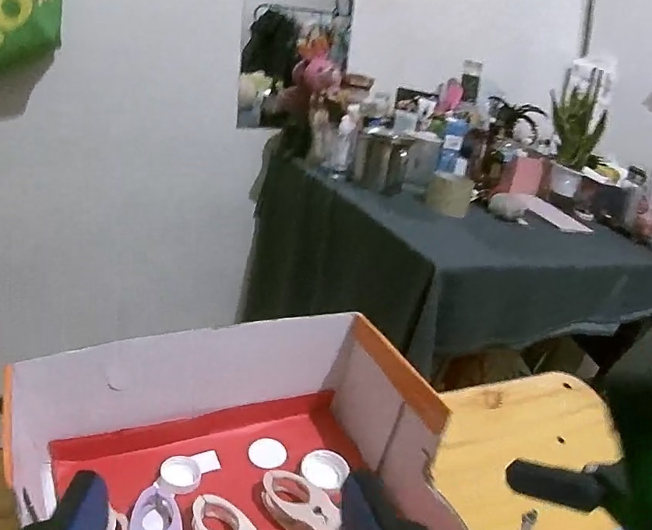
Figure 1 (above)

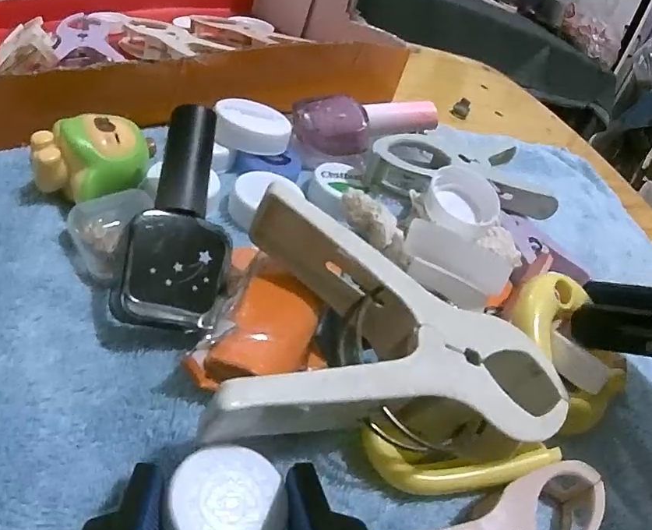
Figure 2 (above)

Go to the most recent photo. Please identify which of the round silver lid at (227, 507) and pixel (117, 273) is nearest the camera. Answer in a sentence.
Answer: Weighing the round silver lid at (227, 507) against pixel (117, 273) for camera distance, the nearer is the round silver lid at (227, 507).
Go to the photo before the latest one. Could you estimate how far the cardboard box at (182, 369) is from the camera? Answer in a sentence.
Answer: The scene depth at the cardboard box at (182, 369) is 341 mm.
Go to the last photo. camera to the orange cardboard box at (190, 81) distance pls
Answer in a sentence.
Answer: The depth of the orange cardboard box at (190, 81) is 218 mm.
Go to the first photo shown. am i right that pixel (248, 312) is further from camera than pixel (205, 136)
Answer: Yes
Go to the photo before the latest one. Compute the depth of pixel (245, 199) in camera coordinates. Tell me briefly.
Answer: From the lens, pixel (245, 199) is about 1264 mm away.
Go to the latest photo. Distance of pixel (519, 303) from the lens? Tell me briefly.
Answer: The range from the camera to pixel (519, 303) is 182 mm.
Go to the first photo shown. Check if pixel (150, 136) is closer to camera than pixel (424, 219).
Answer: No
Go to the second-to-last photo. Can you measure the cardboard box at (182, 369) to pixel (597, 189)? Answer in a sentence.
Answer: In the real scene, the cardboard box at (182, 369) and pixel (597, 189) are separated by 1376 mm, point to point.
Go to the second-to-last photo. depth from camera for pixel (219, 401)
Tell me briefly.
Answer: The image puts pixel (219, 401) at a depth of 369 mm.
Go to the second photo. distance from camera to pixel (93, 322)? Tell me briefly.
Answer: Pixel (93, 322) has a depth from the camera of 140 mm.
